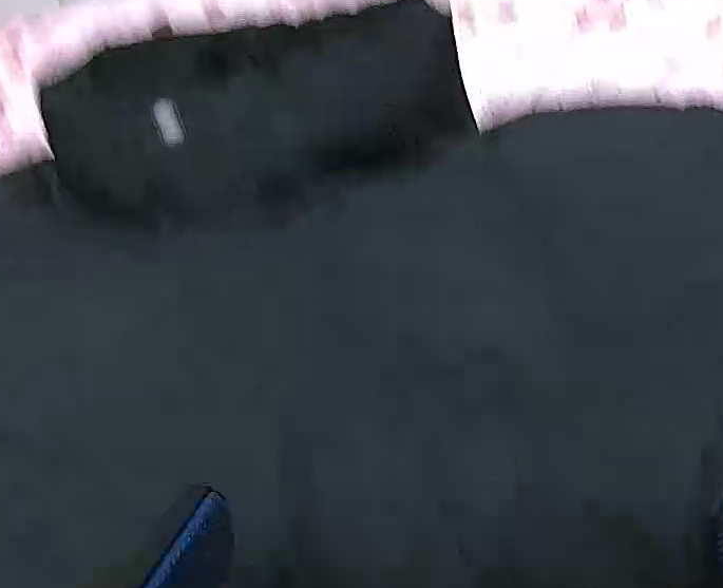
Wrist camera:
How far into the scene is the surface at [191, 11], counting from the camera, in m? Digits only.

0.433

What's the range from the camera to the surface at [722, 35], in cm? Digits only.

32.8

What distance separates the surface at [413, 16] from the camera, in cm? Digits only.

28.3

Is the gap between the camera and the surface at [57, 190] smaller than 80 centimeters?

Yes.

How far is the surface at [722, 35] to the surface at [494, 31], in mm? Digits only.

142

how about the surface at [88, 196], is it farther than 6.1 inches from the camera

Yes.

